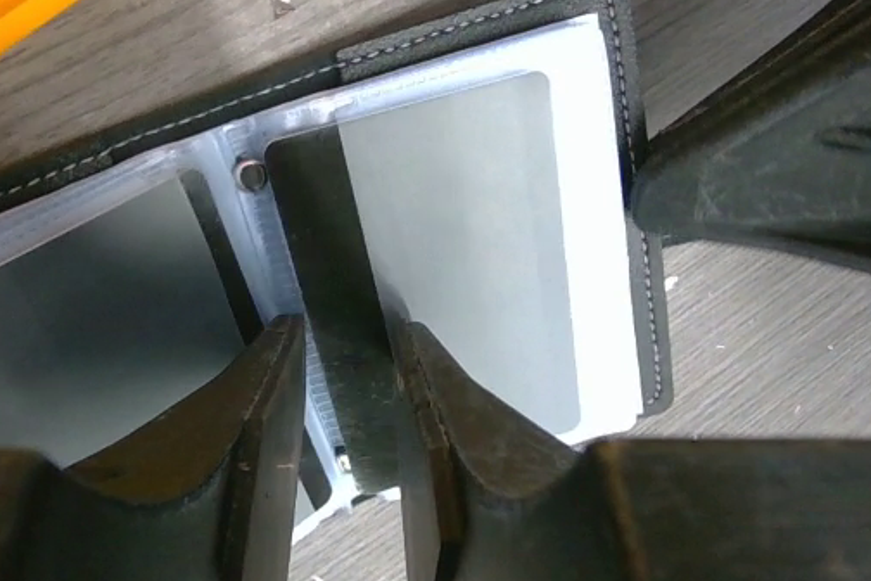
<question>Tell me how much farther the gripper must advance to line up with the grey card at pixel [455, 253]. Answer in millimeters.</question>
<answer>11 millimeters</answer>
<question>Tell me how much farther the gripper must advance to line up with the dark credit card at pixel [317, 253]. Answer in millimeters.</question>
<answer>8 millimeters</answer>
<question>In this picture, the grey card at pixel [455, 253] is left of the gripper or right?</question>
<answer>right</answer>
